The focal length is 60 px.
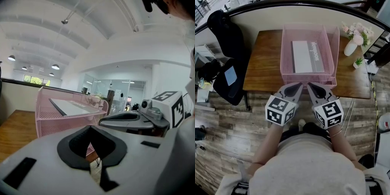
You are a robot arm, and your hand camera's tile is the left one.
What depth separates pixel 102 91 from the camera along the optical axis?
13.592 feet

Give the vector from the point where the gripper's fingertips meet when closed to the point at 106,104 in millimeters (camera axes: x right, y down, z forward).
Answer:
(43, -23, 127)

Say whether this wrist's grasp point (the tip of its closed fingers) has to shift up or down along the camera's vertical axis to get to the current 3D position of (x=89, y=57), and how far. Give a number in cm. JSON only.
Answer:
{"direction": "up", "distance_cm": 205.8}

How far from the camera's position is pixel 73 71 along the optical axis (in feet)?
11.246

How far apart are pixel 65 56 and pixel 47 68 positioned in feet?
8.345

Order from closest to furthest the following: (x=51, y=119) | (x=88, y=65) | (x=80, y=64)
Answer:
(x=51, y=119) → (x=88, y=65) → (x=80, y=64)

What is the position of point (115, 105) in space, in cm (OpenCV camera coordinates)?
(112.3, 51.6, 358.3)

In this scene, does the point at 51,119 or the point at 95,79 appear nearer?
the point at 51,119

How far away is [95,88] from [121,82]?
2.007 metres

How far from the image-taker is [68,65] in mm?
4191

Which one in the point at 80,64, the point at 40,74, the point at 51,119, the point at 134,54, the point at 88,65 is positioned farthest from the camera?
the point at 40,74

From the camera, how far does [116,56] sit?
1.596 meters

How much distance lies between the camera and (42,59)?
277.1 cm

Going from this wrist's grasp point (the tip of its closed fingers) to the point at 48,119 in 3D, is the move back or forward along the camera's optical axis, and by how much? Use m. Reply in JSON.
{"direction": "back", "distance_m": 0.036}

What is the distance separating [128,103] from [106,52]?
3.996 meters

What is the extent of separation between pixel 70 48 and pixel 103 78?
9.697 ft

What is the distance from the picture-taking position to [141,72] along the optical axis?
255.7cm

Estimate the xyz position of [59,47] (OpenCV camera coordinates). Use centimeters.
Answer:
(-218.6, -303.1, 229.3)

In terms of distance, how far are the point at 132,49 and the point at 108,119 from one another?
2.065m

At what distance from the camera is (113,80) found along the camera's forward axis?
370.7cm

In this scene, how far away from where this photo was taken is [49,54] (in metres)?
2.592

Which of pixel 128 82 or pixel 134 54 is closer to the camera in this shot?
pixel 134 54

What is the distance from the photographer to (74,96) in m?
0.424

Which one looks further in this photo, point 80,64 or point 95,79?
point 95,79

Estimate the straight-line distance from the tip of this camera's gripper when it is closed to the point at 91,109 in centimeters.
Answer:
10.6

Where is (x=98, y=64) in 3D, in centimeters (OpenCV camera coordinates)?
(7.5, -130.2, 206.3)

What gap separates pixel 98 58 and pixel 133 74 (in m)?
2.098
